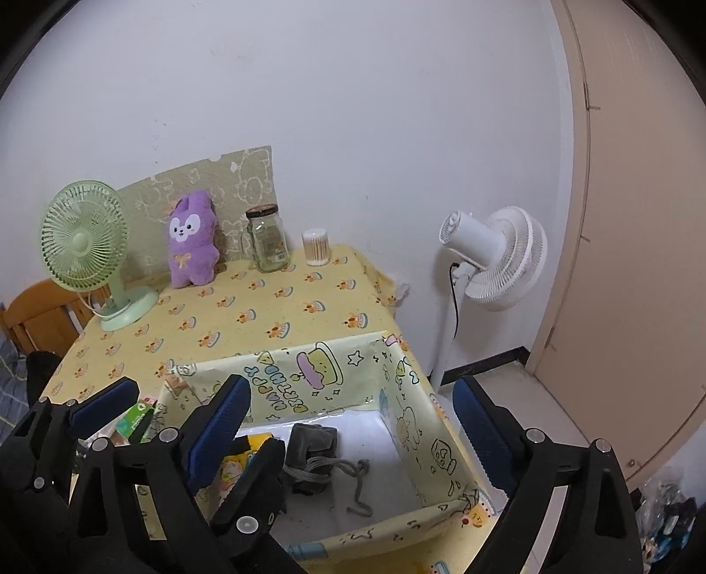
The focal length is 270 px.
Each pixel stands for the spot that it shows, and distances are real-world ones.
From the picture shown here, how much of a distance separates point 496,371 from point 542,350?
262 mm

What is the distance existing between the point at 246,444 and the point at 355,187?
0.616m

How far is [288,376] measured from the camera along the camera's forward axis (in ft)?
0.708

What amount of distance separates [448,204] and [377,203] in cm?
22.0

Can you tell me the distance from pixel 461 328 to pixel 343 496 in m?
0.905

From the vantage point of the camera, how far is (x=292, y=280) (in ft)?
1.773

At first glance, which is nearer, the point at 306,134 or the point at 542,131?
the point at 306,134

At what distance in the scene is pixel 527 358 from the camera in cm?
115.0

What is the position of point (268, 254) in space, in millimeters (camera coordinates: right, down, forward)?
(-177, -108, 562)

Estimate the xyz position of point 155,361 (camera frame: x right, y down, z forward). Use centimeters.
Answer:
(-30.8, 9.1, 34.1)

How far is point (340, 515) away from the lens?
0.166m

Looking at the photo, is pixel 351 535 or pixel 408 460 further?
pixel 408 460

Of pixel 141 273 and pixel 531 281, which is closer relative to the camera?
pixel 531 281

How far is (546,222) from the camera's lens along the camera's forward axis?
810mm

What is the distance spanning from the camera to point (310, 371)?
218 millimetres

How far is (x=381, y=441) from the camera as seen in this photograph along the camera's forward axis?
0.742 feet

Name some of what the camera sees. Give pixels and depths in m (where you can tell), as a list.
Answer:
- yellow cartoon pouch (258, 442)
- cartoon-print fabric box (309, 375): 0.219 m
- purple plush rabbit (192, 240): 0.520 m

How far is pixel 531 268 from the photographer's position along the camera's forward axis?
0.510 m
